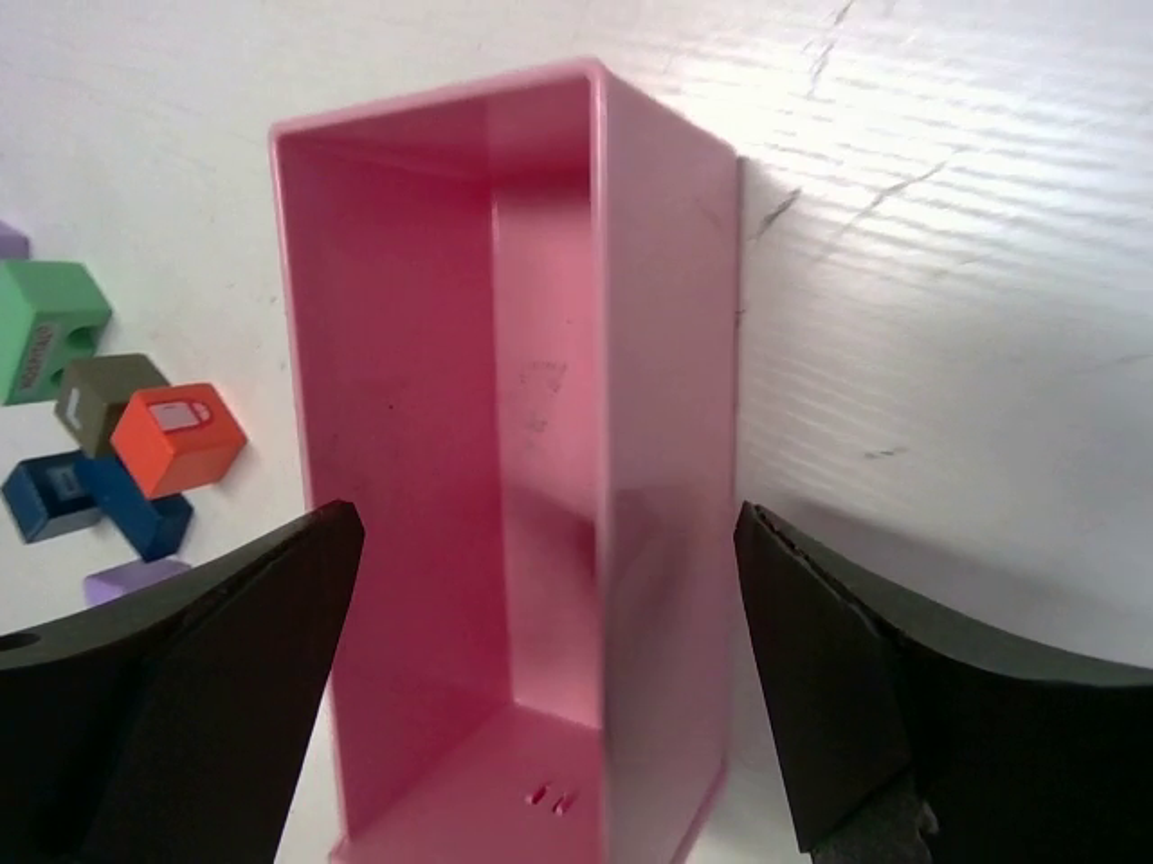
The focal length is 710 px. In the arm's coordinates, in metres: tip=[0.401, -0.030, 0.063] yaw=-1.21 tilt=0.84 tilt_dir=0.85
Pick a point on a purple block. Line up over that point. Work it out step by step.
Purple block: pixel (101, 584)
Where the gripper would land: (639, 475)
Error right in the picture: about -0.230 m
Error up in the picture: about -0.066 m
Picture right, in the arm's axes = (cos(yaw), sin(yaw)) = (cos(-1.21), sin(-1.21)) = (0.353, -0.936)
Picture up, in the arm's axes = (-sin(yaw), cos(yaw)) = (0.936, 0.353)
Move = error right * picture right + error up * picture up = -0.230 * (0.353, -0.936) + (-0.066) * (0.936, 0.353) = (-0.143, 0.192) m
Target = tip + move = (0.401, -0.030) + (-0.143, 0.192) = (0.258, 0.162) m
Length of the move = sqrt((-0.143)^2 + 0.192^2) = 0.239 m
Already lined up (within 0.02 m)? 0.239 >= 0.02, so no
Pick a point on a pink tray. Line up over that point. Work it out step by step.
Pink tray: pixel (510, 247)
Where the gripper would land: (639, 475)
Error right in the picture: about -0.040 m
Error up in the picture: about 0.062 m
Picture right, in the arm's axes = (cos(yaw), sin(yaw)) = (cos(-1.21), sin(-1.21)) = (0.353, -0.936)
Picture up, in the arm's axes = (-sin(yaw), cos(yaw)) = (0.936, 0.353)
Move = error right * picture right + error up * picture up = -0.040 * (0.353, -0.936) + 0.062 * (0.936, 0.353) = (0.044, 0.059) m
Target = tip + move = (0.401, -0.030) + (0.044, 0.059) = (0.445, 0.029) m
Length of the move = sqrt(0.044^2 + 0.059^2) = 0.074 m
Already lined up (within 0.02 m)? 0.074 >= 0.02, so no
